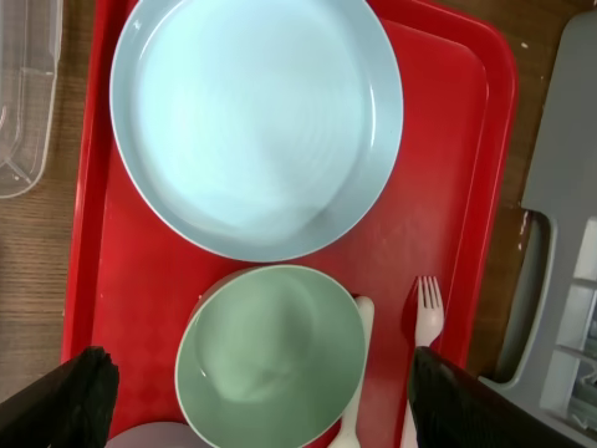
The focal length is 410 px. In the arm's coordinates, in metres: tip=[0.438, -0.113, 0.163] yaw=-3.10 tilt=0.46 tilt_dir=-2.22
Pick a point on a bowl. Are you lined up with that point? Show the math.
Bowl: at (271, 355)
Going straight down, the gripper lands at: (179, 251)
Gap right in the picture ≈ 0.063 m
Gap up in the picture ≈ -0.077 m
Picture right, in the arm's axes = (cos(yaw), sin(yaw)) = (cos(-3.10), sin(-3.10)) = (-0.999, -0.042)
Picture up, in the arm's axes = (-sin(yaw), cos(yaw)) = (0.042, -0.999)
Move = gap right × picture right + gap up × picture up = 0.063 × (-0.999, -0.042) + (-0.077) × (0.042, -0.999) = (-0.066, 0.074) m
Goal = tip + move = (0.438, -0.113) + (-0.066, 0.074) = (0.372, -0.039) m
Length of the move = √((-0.066)² + 0.074²) = 0.099 m
Lined up (within 0.02 m)? 0.099 ≥ 0.02, so no
